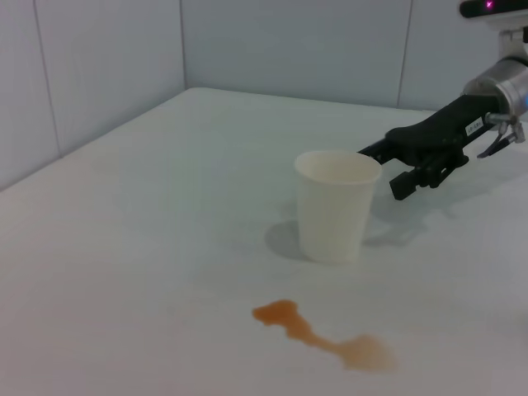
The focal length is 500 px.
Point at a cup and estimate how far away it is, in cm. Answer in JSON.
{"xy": [337, 204], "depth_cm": 38.9}
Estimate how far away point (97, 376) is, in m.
0.305
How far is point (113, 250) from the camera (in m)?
0.429
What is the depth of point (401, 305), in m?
0.380
